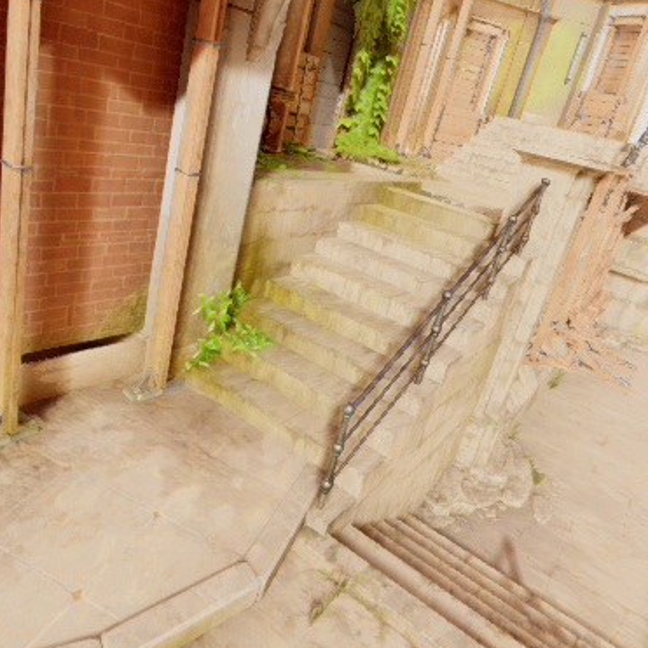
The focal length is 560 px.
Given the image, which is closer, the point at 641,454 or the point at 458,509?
the point at 458,509

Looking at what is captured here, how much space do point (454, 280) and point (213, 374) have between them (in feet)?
10.5

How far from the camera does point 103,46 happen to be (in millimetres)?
4158

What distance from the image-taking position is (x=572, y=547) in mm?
7617

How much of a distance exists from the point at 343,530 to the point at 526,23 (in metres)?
16.5

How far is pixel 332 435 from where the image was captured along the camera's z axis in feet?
17.4

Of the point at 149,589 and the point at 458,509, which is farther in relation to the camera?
the point at 458,509

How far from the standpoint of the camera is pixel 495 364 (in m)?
7.78

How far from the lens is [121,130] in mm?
4584

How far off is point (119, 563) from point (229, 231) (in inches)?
124

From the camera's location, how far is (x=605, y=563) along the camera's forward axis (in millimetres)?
7506

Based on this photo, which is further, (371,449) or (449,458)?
(449,458)

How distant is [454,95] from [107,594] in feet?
54.8

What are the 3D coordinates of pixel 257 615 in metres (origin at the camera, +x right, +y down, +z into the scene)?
(-0.46, 1.94, 3.85)

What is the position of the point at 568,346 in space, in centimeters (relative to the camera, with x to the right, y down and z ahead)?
(551, 46, 1321)

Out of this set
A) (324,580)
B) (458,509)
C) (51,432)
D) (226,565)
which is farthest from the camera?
(458,509)

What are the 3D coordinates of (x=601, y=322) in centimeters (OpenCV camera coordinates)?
(789, -12, 1665)

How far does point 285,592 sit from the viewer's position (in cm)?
407

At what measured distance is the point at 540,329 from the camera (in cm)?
803

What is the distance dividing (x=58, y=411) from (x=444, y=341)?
13.0ft

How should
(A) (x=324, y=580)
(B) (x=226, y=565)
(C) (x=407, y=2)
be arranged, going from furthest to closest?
(C) (x=407, y=2) > (A) (x=324, y=580) > (B) (x=226, y=565)

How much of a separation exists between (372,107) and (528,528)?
8859mm

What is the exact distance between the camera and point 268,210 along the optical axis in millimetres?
6246
